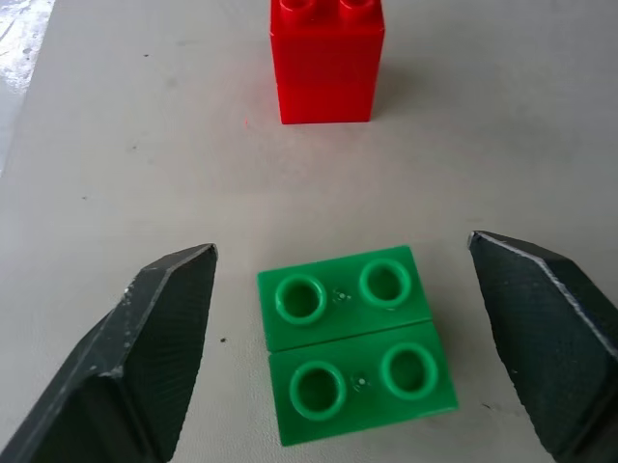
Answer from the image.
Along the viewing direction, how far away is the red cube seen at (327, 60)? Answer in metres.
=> about 0.108 m
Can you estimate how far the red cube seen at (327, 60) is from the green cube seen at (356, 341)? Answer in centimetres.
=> about 7.8 cm
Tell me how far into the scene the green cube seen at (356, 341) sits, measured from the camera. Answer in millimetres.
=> about 85 mm
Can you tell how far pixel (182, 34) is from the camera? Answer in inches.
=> about 5.9 in
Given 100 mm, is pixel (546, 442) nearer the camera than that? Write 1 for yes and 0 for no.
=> 1
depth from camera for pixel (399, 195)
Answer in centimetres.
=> about 11.7 cm
